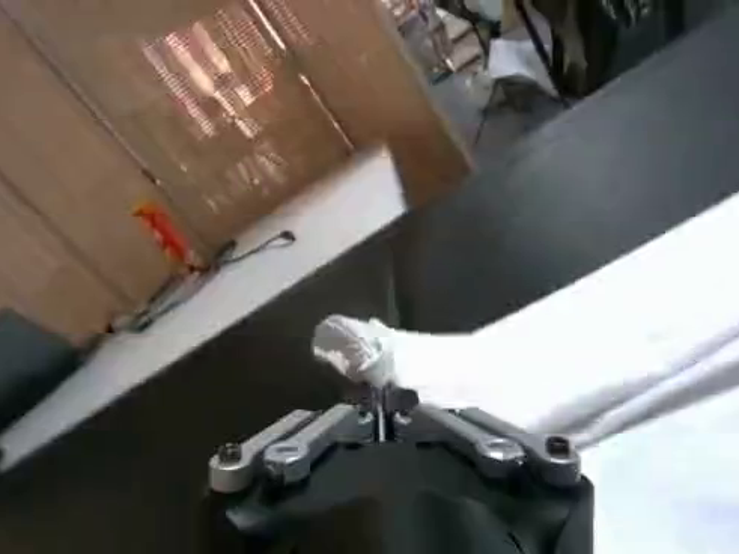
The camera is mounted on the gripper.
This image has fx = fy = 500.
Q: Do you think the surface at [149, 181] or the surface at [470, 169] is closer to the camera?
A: surface at [470, 169]
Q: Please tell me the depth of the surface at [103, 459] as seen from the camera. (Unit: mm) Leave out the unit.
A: 623
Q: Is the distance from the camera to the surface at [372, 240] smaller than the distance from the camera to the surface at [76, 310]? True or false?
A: True.
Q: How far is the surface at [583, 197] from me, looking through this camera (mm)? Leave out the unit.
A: 419
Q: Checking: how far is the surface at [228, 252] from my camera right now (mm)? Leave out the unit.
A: 1240
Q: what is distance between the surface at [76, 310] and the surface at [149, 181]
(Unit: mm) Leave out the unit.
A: 665
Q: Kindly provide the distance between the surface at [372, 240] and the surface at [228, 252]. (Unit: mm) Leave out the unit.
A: 690
